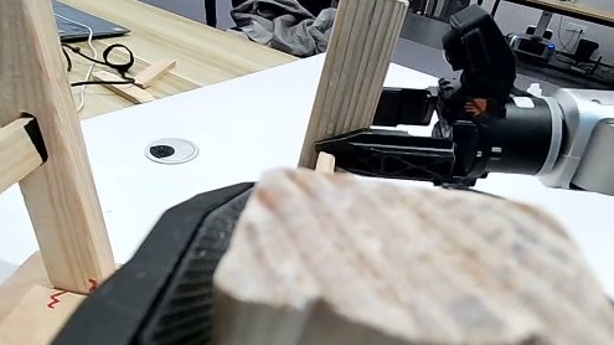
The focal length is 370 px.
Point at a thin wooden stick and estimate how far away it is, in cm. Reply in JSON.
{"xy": [369, 21], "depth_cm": 18.7}
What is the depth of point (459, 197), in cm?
6.3
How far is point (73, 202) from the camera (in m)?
0.207
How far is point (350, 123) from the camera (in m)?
0.212
